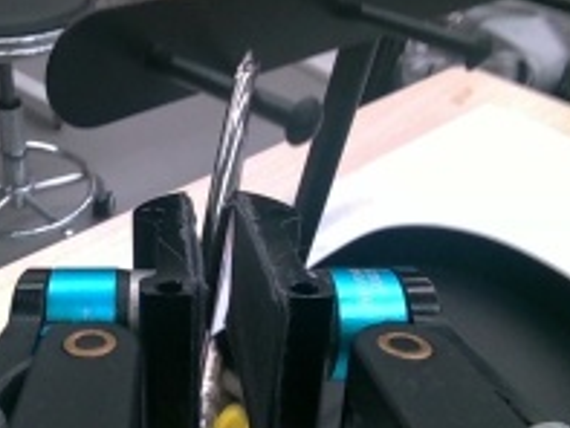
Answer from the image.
Query: Estimate the true distance between pixel (149, 88) and pixel (403, 24). [centimeters]
Result: 6.9 cm
Query: Which is at a greater distance from the camera, pixel (149, 88) or pixel (186, 120)?
Result: pixel (186, 120)
Query: Which is the more distant of pixel (258, 189) and pixel (146, 47)?
Result: pixel (258, 189)
